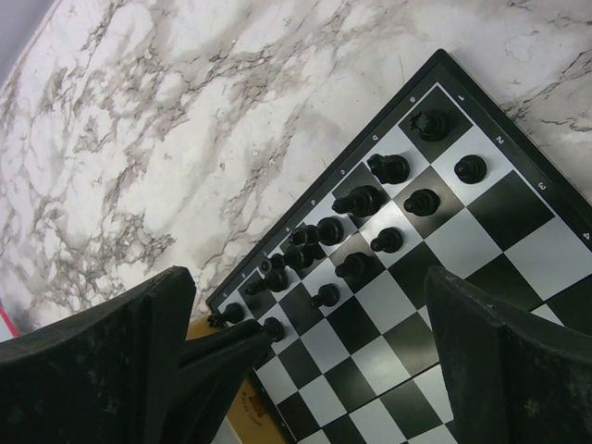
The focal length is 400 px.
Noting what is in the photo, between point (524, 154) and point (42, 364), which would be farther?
point (524, 154)

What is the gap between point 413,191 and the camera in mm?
237

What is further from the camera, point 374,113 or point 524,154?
point 374,113

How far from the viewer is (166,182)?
41.1cm

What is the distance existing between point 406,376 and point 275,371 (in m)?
0.115

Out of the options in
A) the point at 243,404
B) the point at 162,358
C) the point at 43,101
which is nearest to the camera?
the point at 162,358

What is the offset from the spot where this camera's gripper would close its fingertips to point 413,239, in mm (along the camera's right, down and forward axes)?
(67, -9, 90)

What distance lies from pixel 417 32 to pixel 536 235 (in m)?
0.139

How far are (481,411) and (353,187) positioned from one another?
0.181 metres

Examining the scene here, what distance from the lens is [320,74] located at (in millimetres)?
287

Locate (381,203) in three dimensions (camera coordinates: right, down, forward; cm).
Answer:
(5.4, -1.1, 25.0)

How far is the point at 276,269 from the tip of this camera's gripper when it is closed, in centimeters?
15.7

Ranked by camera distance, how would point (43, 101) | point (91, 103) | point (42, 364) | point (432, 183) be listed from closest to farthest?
point (42, 364) < point (432, 183) < point (91, 103) < point (43, 101)

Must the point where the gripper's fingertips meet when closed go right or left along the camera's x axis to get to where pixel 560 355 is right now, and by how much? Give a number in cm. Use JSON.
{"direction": "right", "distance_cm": 4.0}

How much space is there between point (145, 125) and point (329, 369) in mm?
303

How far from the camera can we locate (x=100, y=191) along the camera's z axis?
19.41 inches

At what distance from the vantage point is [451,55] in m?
0.230

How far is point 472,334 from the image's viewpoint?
0.326ft

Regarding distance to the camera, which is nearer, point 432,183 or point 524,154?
point 524,154

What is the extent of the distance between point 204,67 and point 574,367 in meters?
0.362

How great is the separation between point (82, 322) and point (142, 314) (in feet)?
0.059

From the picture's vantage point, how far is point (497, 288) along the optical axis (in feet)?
0.699

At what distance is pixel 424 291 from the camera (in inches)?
9.42

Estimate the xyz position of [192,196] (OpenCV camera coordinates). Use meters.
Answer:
(-0.097, -0.024, 0.389)

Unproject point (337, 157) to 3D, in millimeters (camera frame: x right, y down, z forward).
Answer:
(28, -43, 268)

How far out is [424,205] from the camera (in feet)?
0.743

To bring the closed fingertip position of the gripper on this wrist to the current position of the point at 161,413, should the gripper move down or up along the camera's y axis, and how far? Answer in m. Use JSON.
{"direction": "down", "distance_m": 0.038}
